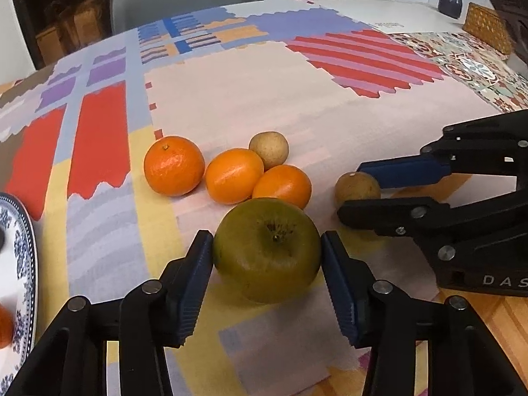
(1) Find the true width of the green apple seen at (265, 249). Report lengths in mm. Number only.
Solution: 46
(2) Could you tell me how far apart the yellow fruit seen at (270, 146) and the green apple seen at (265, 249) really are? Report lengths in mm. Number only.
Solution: 83
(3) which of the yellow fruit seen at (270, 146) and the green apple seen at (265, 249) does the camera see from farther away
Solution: yellow fruit
